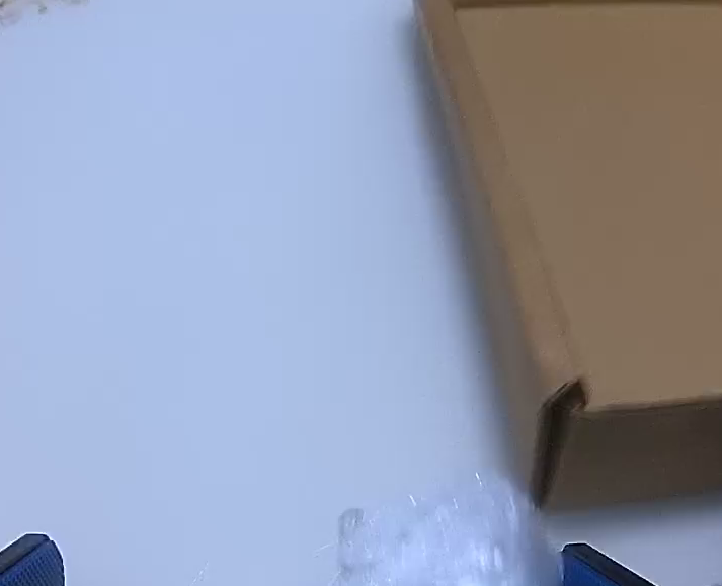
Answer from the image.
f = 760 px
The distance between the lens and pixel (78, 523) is 18.2 cm.
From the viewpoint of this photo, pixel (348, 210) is 24.4 cm away.
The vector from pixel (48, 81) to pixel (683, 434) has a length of 30.2 cm.
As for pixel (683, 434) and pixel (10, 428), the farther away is pixel (10, 428).
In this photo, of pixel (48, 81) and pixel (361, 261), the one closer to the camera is pixel (361, 261).
